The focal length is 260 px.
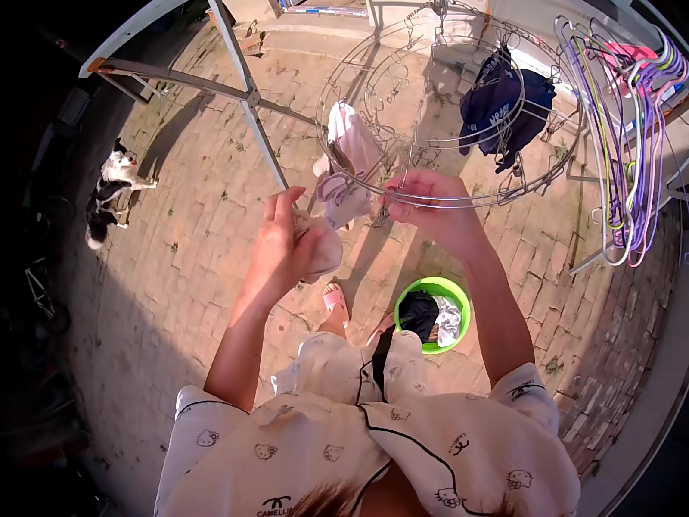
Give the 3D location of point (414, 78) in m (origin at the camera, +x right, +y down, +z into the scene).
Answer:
(0.438, -1.153, 1.357)

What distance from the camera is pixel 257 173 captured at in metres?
1.53

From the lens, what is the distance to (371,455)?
0.19 m

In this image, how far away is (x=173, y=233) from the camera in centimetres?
161.9

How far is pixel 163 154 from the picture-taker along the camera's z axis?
67.36 inches

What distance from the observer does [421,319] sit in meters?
1.18

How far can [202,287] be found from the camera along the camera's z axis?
5.252ft

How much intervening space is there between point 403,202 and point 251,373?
27.1 centimetres

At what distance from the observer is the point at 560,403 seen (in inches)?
39.15

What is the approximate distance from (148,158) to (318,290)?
1949 mm

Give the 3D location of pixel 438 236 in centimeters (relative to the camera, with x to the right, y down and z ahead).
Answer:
(9.5, -2.2, 25.4)

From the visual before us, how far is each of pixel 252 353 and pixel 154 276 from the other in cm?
187.6

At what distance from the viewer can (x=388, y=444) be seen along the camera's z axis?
186 mm

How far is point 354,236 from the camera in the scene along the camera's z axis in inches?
52.81

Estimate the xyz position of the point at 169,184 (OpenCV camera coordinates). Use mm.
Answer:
(-1373, -575, 1681)

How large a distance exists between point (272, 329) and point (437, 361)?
2.976 feet

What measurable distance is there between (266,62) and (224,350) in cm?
214.3
